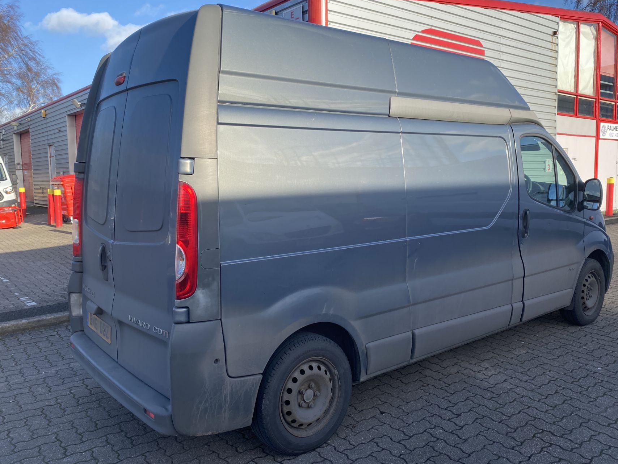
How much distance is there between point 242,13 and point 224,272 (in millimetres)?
1424

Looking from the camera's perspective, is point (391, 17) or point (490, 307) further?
point (391, 17)

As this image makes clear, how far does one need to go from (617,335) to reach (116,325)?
4.74m

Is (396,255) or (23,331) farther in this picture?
(23,331)

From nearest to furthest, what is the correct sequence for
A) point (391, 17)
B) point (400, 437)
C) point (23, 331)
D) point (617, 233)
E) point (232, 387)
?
point (232, 387) < point (400, 437) < point (23, 331) < point (391, 17) < point (617, 233)

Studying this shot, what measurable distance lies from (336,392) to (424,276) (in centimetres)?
105

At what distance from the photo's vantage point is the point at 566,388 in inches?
156

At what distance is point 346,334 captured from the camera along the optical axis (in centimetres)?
330

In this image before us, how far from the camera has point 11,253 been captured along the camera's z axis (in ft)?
34.0

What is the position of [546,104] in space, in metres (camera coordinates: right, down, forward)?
(6.69, -3.57, 14.37)

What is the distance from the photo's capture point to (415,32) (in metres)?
9.94

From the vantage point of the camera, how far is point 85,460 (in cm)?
311

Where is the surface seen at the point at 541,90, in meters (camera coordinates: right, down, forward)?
(6.44, -3.90, 14.12)

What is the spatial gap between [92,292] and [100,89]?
1.45 m

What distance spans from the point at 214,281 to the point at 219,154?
2.13 ft

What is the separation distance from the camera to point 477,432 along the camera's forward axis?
3.36m

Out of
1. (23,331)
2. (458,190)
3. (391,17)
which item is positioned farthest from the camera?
(391,17)

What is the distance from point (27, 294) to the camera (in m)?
6.86

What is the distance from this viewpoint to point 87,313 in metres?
3.69

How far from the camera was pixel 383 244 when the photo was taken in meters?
3.41

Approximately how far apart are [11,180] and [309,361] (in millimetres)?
17146

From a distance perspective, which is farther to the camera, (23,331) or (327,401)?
(23,331)

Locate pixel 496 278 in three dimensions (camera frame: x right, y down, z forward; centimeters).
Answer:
(154, 39, 422)
